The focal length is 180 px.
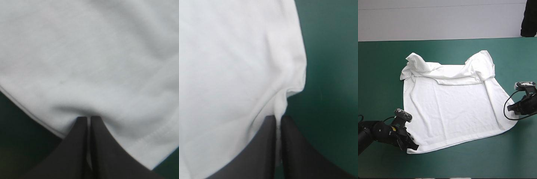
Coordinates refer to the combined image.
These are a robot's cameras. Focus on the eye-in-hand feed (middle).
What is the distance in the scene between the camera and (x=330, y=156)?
13.9cm

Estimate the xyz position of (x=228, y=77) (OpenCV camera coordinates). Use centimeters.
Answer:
(-3.1, -0.9, 14.3)

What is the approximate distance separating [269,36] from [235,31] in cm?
2.6

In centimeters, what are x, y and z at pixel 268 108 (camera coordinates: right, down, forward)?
(0.0, 1.4, 13.8)

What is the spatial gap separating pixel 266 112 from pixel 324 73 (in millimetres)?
51

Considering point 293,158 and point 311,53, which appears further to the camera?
point 311,53

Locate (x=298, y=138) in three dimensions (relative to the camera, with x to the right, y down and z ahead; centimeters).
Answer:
(1.5, 2.3, 9.0)

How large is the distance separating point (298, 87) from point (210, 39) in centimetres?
7.5

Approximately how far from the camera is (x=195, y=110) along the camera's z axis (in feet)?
0.49

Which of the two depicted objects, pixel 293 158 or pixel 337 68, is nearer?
pixel 293 158

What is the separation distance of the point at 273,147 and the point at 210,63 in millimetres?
84

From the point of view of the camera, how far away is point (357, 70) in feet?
0.40

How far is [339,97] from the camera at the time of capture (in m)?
0.13

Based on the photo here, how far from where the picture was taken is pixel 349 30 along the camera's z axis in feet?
0.38

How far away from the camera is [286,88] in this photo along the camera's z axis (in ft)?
0.44

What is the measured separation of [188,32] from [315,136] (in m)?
0.12

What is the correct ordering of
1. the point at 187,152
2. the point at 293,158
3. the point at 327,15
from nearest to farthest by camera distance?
the point at 293,158, the point at 327,15, the point at 187,152

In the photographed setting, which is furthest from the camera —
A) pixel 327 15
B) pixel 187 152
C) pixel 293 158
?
pixel 187 152

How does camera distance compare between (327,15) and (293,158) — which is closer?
(293,158)

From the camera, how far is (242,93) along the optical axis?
143 mm

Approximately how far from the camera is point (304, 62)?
127 millimetres

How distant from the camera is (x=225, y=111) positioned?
0.15 m
